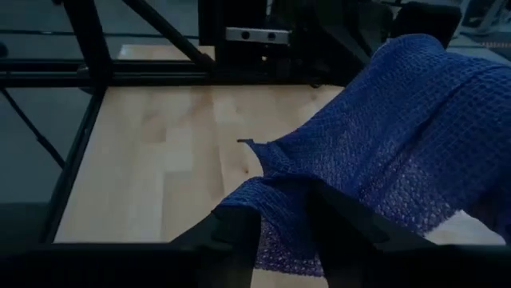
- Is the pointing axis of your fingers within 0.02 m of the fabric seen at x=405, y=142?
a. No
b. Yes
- a.
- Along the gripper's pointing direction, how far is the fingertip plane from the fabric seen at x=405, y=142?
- 0.005 m.
